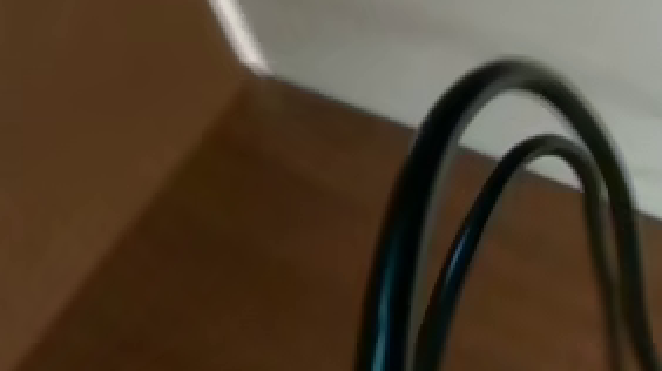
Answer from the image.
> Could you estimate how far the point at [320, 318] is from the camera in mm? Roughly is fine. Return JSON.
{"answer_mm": 576}
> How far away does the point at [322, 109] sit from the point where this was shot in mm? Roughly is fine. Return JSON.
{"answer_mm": 689}
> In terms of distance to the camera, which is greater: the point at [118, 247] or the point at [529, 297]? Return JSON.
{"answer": "point at [118, 247]"}
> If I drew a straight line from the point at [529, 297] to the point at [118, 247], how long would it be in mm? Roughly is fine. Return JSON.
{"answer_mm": 337}
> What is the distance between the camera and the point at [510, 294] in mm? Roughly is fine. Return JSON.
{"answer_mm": 550}
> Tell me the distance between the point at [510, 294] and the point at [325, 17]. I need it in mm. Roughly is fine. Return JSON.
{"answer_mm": 256}
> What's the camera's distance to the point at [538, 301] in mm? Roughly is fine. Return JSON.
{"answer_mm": 541}
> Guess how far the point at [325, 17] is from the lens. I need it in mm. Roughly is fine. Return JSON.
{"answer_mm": 599}
